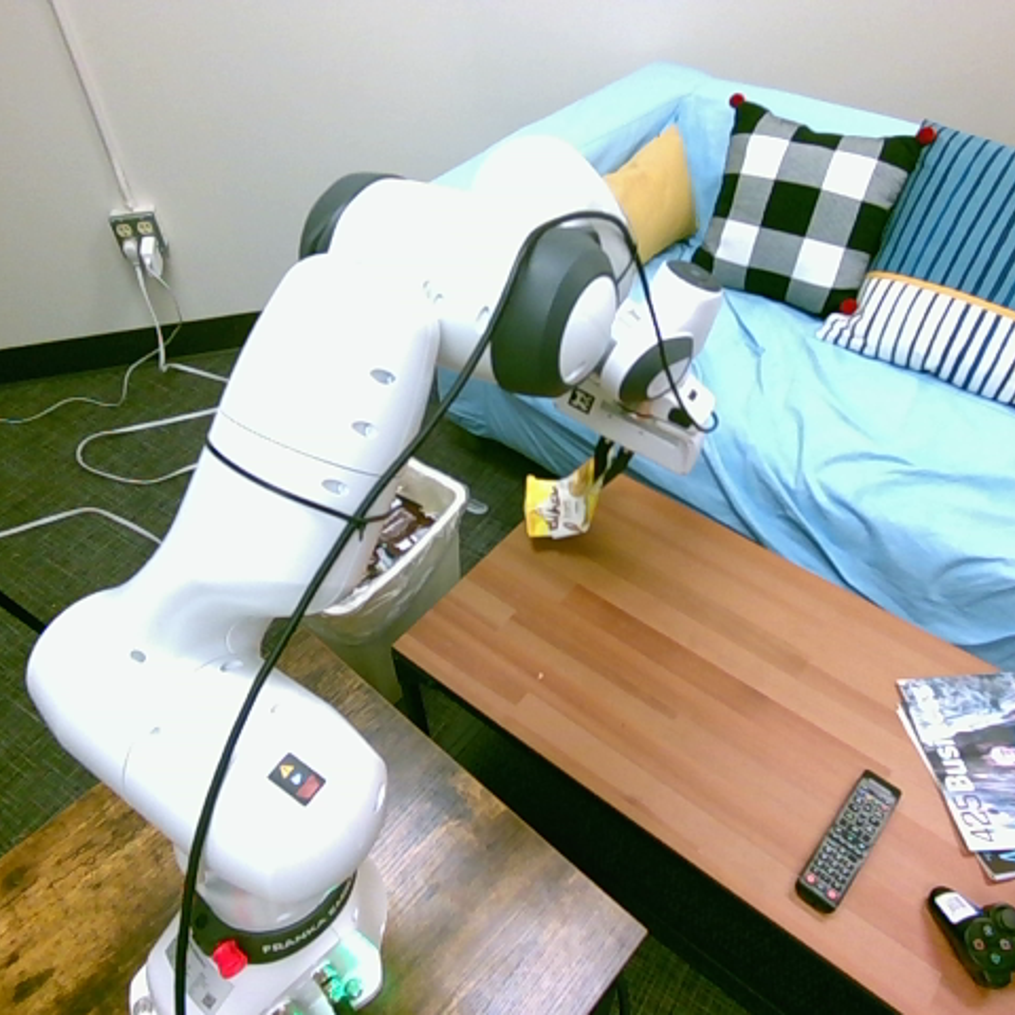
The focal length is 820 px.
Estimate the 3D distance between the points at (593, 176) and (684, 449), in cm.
51.1
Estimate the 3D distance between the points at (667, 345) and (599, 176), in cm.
31.4
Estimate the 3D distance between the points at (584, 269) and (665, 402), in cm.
51.5
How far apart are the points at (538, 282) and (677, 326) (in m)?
0.435
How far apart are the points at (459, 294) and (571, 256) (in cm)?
6.9
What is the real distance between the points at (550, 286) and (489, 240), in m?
0.051
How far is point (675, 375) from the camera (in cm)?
89.0
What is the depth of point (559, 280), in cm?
47.0
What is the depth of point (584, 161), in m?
0.561
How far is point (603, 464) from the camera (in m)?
1.107
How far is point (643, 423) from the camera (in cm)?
103.1
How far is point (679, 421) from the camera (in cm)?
98.2
